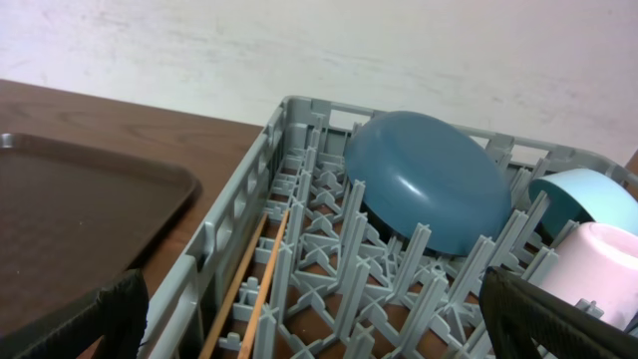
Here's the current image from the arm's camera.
1. The pink cup seen at column 592, row 274 — left of the gripper or not?
nope
2. What distance lies between the dark blue bowl seen at column 437, row 185 and the tips of the gripper (cm)? Leave out the unit.
25
3. To center the gripper on the grey rack seen at column 291, row 166, go left or right?
left
4. From the tips of the fingers, how far forward along the approach axis is the pink cup seen at column 592, row 274 (cm)? Leave out the unit.
13
